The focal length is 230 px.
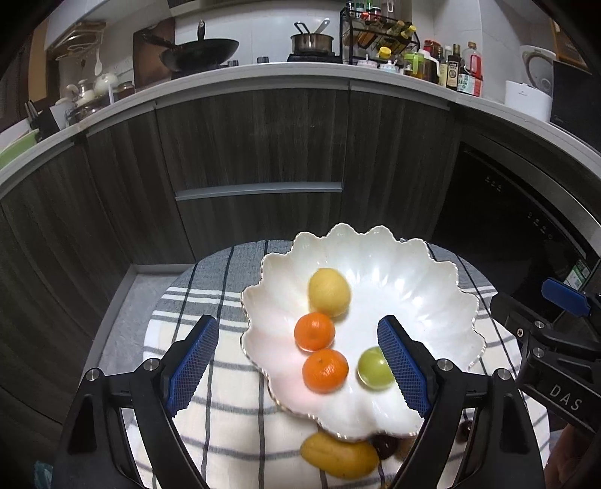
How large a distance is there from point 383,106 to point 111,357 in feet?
4.377

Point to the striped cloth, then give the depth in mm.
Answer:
(225,414), 198 mm

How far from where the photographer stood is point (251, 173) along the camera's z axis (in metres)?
0.689

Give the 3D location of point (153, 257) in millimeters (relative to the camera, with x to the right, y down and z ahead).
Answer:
(-656, 9, 900)

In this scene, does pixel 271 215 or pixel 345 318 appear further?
pixel 271 215

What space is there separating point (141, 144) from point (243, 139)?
35.7 cm

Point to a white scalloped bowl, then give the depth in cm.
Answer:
[413, 301], 29.6 cm

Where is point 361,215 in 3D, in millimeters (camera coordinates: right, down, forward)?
(230, -144, 807)

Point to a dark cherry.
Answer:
(385,446)

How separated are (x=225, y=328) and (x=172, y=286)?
13.1 cm

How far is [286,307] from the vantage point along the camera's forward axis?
28.6 centimetres

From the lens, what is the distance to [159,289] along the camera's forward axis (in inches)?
36.54

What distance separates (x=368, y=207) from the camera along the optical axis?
30.80 inches

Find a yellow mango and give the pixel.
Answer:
(338, 455)

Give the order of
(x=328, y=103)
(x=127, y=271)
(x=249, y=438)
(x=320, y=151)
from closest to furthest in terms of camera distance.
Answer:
1. (x=249, y=438)
2. (x=328, y=103)
3. (x=320, y=151)
4. (x=127, y=271)

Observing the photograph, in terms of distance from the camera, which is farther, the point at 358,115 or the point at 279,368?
the point at 358,115

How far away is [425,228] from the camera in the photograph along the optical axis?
842mm

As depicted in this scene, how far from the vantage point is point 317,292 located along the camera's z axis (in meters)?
0.264

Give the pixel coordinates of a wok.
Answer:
[199,53]

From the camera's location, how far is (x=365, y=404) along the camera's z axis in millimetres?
202

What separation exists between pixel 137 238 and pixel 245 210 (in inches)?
20.31

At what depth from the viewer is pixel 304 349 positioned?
9.45 inches

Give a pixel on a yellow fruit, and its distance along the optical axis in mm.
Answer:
(329, 292), 264 mm
